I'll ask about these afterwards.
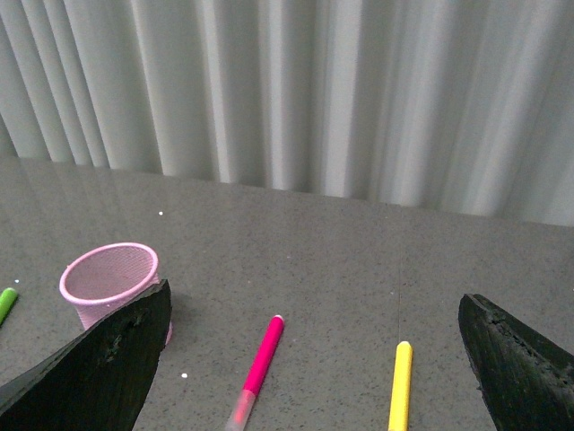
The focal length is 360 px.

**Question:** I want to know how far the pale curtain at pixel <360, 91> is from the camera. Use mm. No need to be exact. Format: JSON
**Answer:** {"result_mm": 581}

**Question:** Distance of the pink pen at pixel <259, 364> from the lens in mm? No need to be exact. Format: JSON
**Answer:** {"result_mm": 353}

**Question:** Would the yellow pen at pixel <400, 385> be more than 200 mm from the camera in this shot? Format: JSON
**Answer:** {"result": true}

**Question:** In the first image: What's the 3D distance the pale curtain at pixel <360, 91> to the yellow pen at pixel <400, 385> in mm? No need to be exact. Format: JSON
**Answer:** {"result_mm": 442}

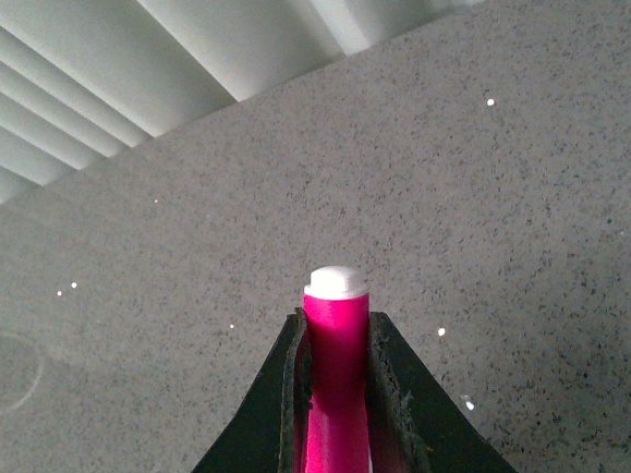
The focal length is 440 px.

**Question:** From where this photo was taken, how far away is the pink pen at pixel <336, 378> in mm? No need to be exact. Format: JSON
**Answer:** {"result_mm": 94}

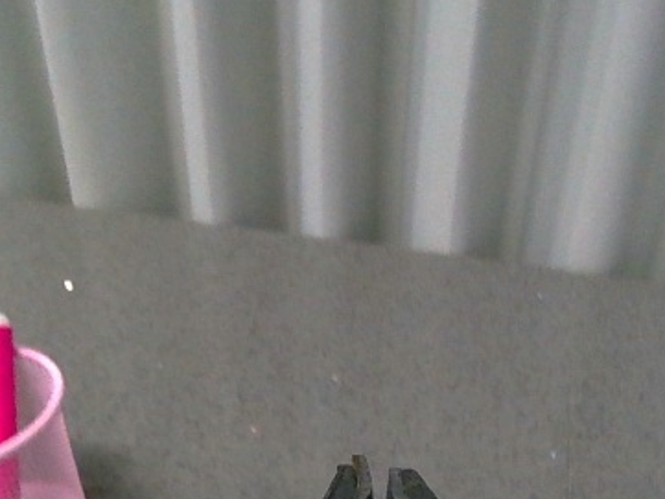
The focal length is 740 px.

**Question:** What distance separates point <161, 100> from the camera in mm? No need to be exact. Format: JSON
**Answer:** {"result_mm": 714}

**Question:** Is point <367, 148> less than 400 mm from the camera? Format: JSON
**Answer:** {"result": false}

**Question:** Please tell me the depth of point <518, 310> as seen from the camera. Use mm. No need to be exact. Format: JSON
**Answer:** {"result_mm": 584}

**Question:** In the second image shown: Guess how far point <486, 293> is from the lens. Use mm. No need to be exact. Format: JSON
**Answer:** {"result_mm": 239}

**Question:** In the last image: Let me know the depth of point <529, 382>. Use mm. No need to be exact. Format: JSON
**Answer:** {"result_mm": 496}

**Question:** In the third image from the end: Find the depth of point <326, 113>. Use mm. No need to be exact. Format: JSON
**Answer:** {"result_mm": 630}

